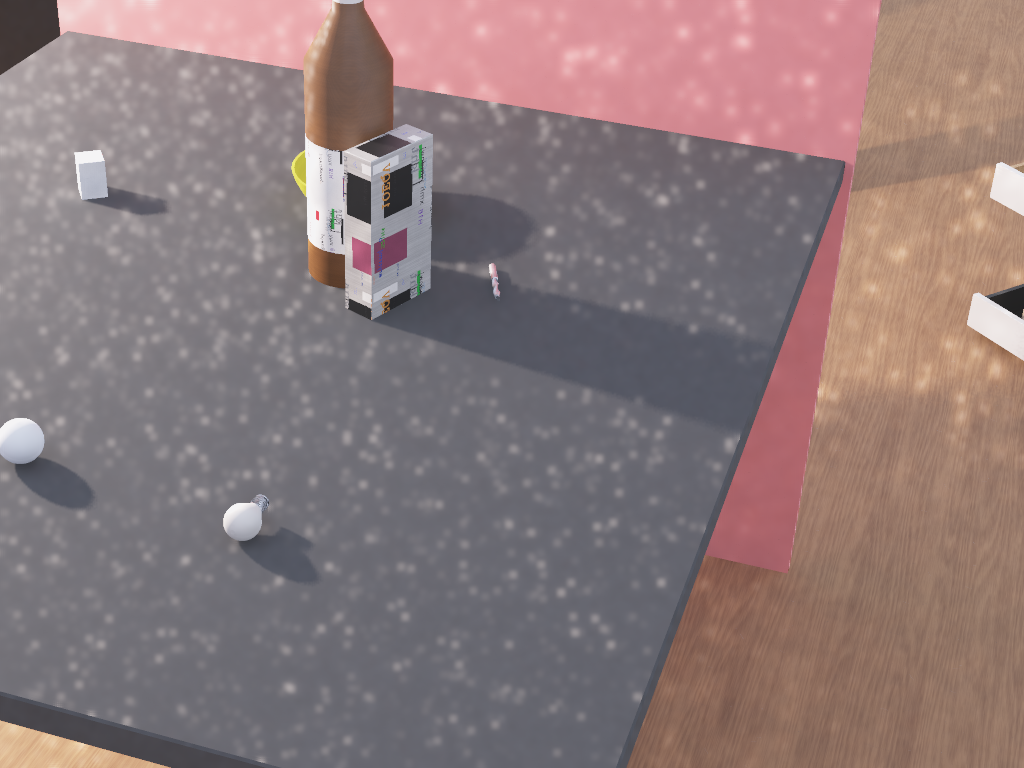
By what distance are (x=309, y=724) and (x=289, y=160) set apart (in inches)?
37.16

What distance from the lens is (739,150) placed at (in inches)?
83.03

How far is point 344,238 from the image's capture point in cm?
175.1

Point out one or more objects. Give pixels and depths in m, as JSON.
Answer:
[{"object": "bulb", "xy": [245, 518], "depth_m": 1.405}, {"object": "ball", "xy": [21, 441], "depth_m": 1.476}]

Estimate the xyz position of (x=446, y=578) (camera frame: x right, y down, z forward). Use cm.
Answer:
(-5.3, 15.7, 139.3)

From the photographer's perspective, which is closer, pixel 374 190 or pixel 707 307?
pixel 374 190

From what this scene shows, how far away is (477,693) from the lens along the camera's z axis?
128.1 cm

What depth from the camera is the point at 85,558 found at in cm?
139.5

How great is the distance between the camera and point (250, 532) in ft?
4.620

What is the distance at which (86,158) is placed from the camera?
191.4cm

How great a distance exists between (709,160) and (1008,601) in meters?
0.797

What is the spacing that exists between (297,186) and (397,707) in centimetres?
86.4

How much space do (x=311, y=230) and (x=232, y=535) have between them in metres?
0.458

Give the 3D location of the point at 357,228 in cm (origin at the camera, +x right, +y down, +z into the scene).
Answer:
(-15.1, -15.2, 168.7)

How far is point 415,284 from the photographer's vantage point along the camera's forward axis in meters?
1.765

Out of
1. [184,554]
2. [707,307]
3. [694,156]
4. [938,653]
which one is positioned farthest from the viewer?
[938,653]

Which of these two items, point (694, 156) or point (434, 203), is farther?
point (694, 156)

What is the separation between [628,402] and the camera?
162.3 cm
